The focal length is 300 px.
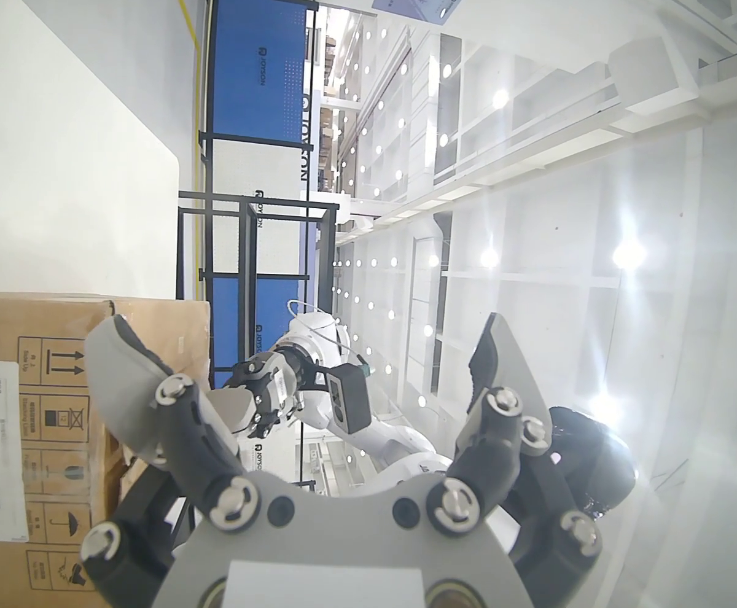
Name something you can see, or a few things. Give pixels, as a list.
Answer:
- box [62, 404]

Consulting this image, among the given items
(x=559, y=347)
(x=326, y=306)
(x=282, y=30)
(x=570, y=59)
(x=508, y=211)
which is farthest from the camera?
(x=508, y=211)

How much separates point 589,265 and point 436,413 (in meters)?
3.60

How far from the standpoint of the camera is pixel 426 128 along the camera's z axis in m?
5.70

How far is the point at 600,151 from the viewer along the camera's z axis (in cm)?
399.0

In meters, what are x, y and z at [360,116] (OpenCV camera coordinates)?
(-0.170, -4.309, 6.685)

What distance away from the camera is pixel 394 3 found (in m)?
2.74

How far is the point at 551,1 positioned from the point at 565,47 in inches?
27.72

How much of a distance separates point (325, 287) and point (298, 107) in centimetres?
258.7

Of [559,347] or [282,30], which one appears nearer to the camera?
[282,30]

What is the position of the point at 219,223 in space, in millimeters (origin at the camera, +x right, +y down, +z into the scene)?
(-1543, -839, 2924)

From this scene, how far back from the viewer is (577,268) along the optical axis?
160.83 inches

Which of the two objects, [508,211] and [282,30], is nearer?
[282,30]

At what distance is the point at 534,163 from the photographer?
4493 millimetres

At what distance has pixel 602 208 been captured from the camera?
153.67 inches

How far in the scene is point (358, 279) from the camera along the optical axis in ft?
25.62

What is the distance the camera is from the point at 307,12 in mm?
2729

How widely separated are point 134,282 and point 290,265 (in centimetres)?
272.2
